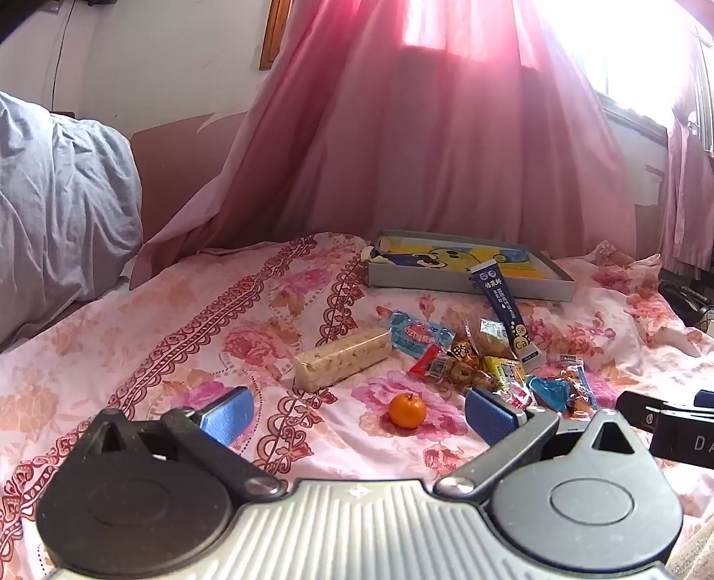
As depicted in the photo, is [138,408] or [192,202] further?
[192,202]

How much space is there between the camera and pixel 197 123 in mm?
813

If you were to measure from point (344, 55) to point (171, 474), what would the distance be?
32.03 inches

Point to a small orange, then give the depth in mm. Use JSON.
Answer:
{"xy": [406, 411], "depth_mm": 298}

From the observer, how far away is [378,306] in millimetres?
462

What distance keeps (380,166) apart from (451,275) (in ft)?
1.41

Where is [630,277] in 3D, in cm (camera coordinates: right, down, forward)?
(60.0, -7.1, 54.7)

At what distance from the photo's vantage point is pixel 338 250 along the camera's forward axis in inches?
24.33

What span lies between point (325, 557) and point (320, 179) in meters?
0.76

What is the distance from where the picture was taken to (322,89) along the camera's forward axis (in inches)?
24.87

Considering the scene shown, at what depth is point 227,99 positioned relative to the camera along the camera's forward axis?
780 millimetres

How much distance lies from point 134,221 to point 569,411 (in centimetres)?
76.9

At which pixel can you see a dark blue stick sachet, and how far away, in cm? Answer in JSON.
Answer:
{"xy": [507, 312], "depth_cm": 43.5}

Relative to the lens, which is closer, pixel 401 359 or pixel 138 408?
pixel 138 408

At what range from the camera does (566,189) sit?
0.69 metres

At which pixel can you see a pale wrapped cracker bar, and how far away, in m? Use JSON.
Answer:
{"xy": [342, 357], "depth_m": 0.355}

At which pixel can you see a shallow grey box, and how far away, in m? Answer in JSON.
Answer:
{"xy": [468, 280], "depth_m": 0.479}

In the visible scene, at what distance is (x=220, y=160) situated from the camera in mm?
843

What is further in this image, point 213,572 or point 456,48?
point 456,48

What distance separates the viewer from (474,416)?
0.404ft

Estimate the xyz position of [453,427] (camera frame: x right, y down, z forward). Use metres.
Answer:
(0.091, 0.114, 0.297)
